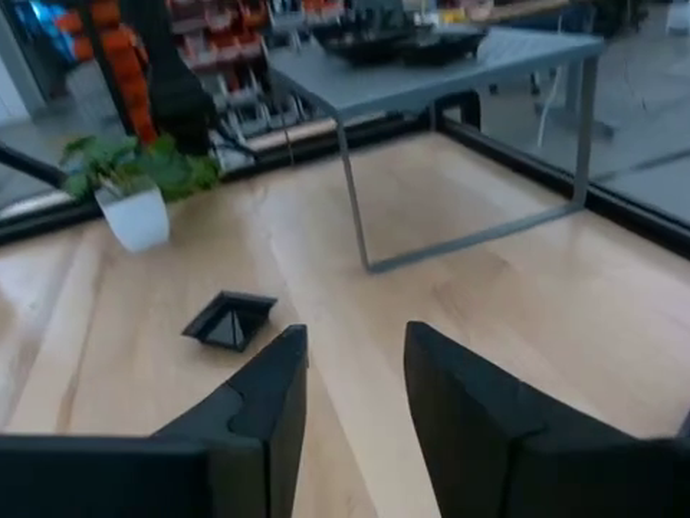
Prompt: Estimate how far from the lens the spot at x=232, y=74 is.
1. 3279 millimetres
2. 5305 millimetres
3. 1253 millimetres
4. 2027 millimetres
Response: 4.

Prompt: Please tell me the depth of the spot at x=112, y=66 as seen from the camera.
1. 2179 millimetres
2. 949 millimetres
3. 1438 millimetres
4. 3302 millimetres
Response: 1.

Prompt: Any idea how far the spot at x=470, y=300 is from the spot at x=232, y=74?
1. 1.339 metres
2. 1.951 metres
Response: 2.

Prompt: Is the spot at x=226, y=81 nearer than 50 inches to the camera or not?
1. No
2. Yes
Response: 1.

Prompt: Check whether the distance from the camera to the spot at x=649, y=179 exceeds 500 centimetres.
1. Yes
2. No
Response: 2.

